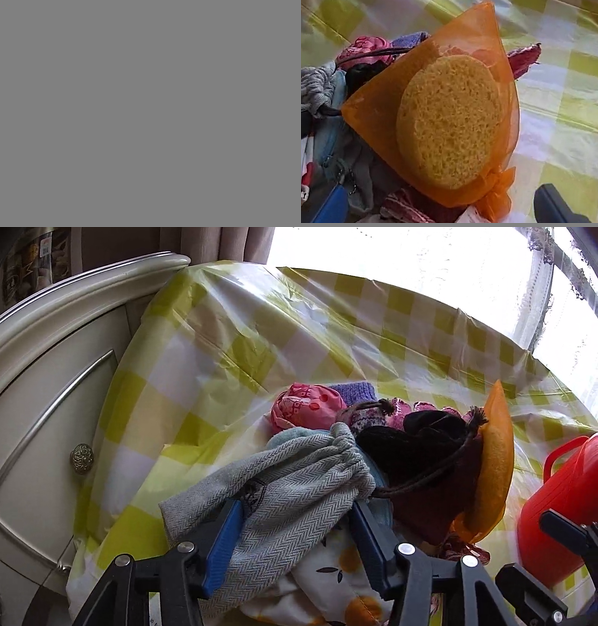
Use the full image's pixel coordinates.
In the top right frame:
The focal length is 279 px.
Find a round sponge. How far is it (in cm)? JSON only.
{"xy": [451, 121], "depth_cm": 15.1}
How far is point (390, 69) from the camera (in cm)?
13.7
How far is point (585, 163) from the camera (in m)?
0.226
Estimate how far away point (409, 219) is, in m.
0.153
